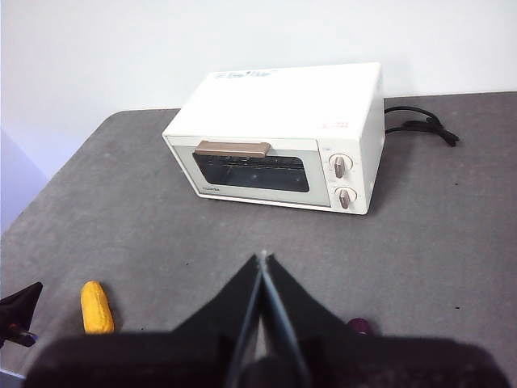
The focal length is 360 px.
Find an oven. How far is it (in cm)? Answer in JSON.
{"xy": [275, 113], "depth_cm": 61.7}
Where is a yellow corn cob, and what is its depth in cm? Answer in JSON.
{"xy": [97, 307], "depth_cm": 64.6}
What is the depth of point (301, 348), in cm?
7.1
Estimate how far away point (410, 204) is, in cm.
66.6
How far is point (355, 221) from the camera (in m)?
0.672
